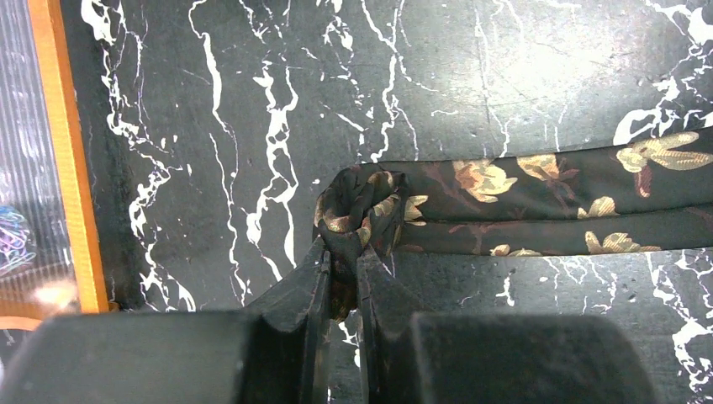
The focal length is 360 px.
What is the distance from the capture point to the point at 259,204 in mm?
240

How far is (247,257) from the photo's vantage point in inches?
9.86

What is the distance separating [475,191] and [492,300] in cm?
6.4

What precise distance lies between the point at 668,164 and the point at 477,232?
0.084m

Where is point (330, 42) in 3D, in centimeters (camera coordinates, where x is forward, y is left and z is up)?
(20.6, 1.1, 9.2)

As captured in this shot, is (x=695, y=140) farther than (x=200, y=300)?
No

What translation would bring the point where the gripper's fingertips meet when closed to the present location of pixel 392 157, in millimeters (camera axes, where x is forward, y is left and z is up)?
(56, -26, 44)

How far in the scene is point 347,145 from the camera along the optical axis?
21.2 centimetres

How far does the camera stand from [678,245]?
16.2 centimetres

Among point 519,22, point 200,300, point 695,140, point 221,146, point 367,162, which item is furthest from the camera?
point 200,300

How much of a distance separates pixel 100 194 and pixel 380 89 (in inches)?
9.50

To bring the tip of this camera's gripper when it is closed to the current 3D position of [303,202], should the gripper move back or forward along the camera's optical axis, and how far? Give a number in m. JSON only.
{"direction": "forward", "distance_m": 0.079}

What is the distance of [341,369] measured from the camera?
241 mm

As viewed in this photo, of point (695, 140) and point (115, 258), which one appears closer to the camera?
point (695, 140)

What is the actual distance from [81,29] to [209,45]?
118 millimetres

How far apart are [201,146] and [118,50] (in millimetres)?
96

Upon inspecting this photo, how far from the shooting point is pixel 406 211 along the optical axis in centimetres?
19.8

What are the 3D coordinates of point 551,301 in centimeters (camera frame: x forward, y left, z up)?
(19.0, -10.6, -5.1)

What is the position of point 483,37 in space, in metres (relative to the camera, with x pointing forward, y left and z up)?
(0.179, -0.066, 0.083)

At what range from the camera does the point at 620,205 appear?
16.3cm

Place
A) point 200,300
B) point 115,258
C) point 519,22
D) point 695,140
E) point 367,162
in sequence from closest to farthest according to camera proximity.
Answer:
point 695,140 → point 519,22 → point 367,162 → point 200,300 → point 115,258

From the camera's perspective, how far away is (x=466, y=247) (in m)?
0.193

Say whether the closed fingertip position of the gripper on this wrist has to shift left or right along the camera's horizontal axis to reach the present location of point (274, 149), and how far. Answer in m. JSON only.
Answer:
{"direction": "left", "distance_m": 0.045}

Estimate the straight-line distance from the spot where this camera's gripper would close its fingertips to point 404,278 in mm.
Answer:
78

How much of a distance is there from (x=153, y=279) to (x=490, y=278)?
24.9cm

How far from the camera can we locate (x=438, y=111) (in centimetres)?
19.2
